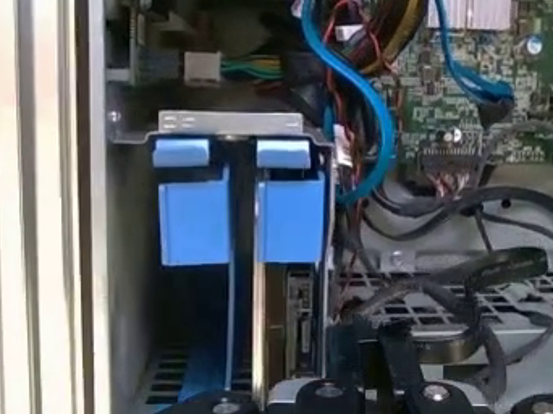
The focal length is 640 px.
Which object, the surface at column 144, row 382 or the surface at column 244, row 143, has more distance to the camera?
It's the surface at column 144, row 382.
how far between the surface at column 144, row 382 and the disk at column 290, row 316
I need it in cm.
Around 9.1 centimetres, point to point.
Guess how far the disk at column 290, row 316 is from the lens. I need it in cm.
Approximately 21.5 centimetres.
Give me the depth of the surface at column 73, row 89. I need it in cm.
The depth is 34.3 centimetres.
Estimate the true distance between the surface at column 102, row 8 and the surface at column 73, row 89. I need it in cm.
Just about 17.7 centimetres.
